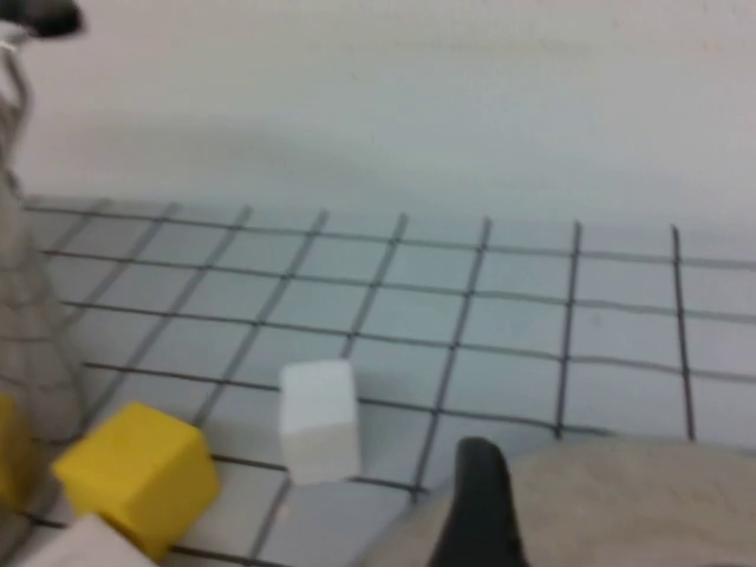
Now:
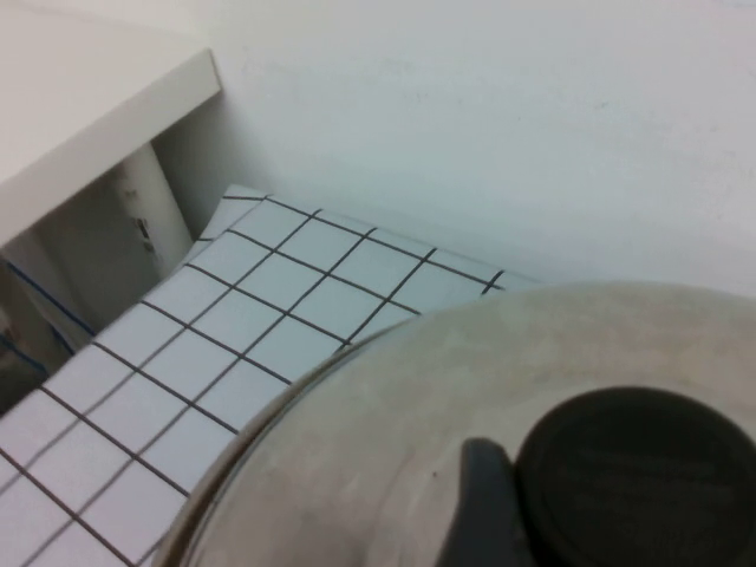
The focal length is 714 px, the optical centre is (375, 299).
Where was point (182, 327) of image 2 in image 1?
out of view
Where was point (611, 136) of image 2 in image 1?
out of view
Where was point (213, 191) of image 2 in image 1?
out of view
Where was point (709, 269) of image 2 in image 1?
[65, 155]
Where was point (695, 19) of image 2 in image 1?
out of view
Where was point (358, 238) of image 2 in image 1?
out of view
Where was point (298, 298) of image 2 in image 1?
out of view
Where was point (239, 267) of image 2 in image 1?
out of view
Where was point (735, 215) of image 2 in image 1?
[54, 99]
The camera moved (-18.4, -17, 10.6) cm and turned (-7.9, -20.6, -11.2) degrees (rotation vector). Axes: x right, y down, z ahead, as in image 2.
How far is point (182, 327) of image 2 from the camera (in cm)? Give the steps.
In image 1: out of view, so can't triangulate
Depth by eye ≈ 42.8 cm
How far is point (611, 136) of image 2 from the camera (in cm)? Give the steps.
In image 1: out of view, so can't triangulate
Depth by eye ≈ 38.0 cm
